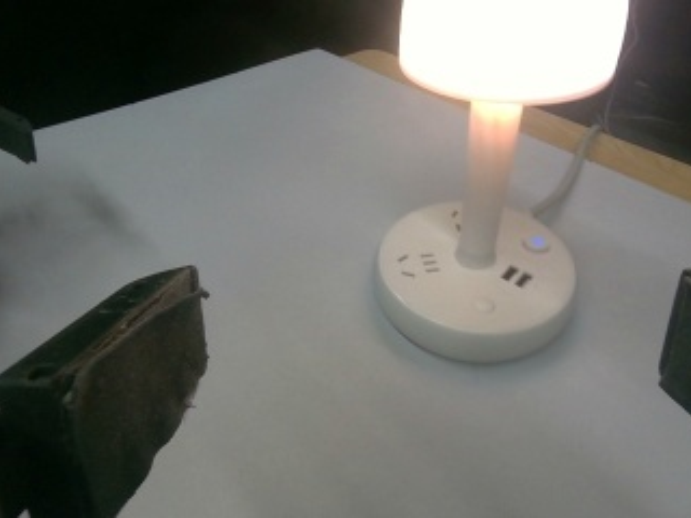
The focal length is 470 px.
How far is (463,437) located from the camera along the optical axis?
0.726ft

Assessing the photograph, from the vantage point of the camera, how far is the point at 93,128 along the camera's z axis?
0.481m

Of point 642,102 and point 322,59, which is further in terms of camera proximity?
point 642,102

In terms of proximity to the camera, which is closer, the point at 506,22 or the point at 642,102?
the point at 506,22

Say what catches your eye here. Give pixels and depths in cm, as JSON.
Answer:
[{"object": "stem", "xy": [489, 178], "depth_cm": 22.4}]

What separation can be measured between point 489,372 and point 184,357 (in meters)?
0.199

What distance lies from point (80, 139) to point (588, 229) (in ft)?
1.504

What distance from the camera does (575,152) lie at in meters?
0.424

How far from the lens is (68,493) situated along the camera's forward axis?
2.41 inches

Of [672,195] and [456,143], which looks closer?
[672,195]

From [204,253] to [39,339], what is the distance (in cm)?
10.5

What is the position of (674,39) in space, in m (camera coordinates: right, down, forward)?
(1.197, -0.798, 1.600)

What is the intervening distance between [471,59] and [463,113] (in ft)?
1.055

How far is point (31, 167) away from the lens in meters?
0.431

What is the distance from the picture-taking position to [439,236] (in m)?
0.286

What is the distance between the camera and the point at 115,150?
1.466 ft

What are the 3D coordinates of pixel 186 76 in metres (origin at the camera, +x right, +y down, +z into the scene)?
(-0.197, -0.229, 0.603)

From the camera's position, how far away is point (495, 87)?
0.173 m
